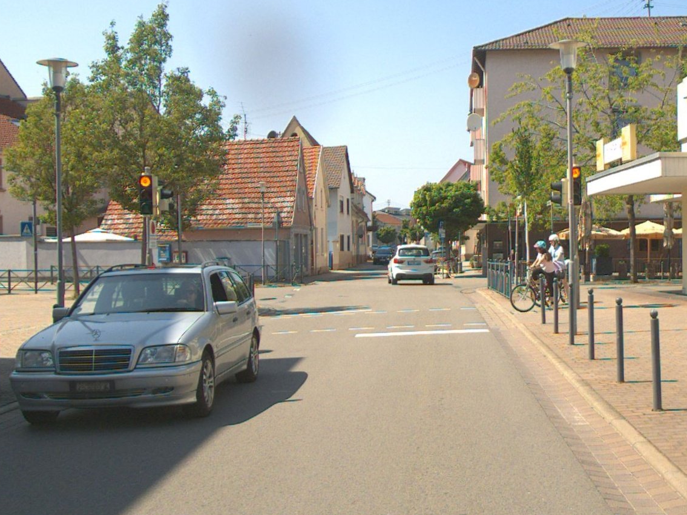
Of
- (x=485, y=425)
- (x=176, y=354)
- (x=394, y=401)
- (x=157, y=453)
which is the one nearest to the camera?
(x=157, y=453)

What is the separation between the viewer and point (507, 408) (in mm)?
9426

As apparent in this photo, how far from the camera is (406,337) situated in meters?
16.8

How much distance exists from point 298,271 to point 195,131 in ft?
91.7

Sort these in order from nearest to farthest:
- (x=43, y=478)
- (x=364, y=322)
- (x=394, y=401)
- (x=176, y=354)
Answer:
(x=43, y=478) → (x=176, y=354) → (x=394, y=401) → (x=364, y=322)

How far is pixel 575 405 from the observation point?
31.8ft

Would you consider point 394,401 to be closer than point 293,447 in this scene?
No

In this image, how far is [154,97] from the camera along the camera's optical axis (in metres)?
26.7

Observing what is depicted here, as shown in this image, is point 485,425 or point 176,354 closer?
point 485,425

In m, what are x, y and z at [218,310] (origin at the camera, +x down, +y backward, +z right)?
(0.53, -10.42, -1.30)

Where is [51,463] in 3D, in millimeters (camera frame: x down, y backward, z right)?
(1493, -7699, -2206)

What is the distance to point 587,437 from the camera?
26.5 feet

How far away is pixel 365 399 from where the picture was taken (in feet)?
33.6

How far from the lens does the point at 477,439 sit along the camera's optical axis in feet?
25.8

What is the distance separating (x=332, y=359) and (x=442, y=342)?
2.26m

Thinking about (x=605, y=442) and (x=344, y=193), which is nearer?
(x=605, y=442)

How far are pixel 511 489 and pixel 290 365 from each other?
7.47m

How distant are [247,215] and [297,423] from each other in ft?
151

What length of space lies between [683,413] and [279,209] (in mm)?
45932

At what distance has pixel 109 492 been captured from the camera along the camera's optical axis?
658 centimetres

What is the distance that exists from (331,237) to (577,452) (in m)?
65.7

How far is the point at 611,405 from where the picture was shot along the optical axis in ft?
30.2

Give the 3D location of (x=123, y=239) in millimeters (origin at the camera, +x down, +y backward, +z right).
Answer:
(-894, -54054, -11763)
